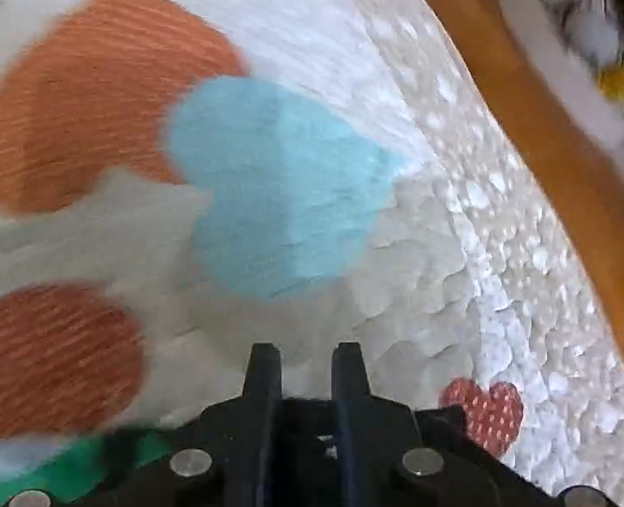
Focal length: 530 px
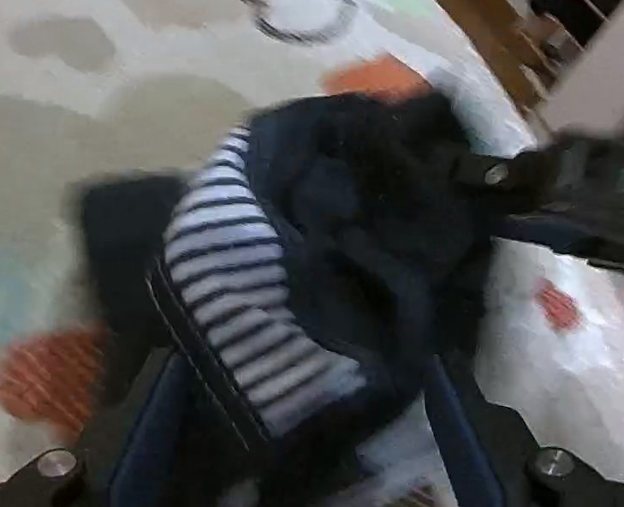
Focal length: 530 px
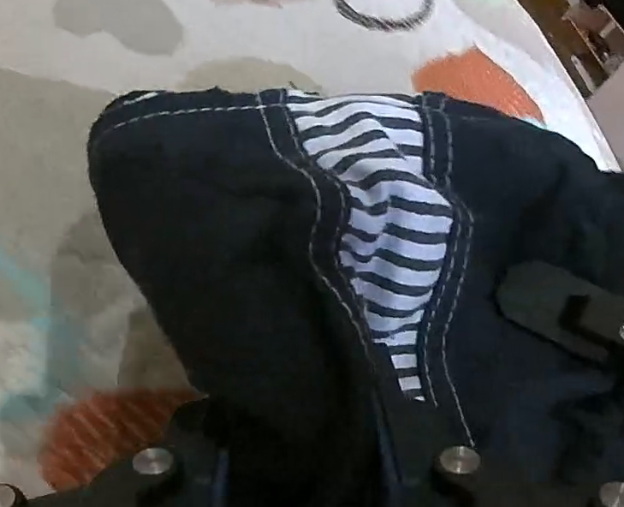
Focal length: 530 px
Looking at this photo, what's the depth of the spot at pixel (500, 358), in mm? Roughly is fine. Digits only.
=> 128
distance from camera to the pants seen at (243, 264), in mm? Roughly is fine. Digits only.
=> 110
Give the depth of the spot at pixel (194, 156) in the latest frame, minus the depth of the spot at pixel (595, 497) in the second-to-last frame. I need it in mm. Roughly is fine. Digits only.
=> 56
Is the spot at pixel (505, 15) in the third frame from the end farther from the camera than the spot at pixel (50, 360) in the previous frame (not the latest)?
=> yep
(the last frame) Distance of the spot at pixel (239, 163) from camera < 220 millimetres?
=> yep
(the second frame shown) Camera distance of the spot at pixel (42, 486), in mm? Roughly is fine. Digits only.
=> 69
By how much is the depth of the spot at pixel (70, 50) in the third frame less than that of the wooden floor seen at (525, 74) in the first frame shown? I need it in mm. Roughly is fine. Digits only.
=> 964
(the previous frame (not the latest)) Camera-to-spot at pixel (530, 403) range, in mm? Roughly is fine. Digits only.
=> 267
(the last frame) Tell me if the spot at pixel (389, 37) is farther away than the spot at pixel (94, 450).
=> yep
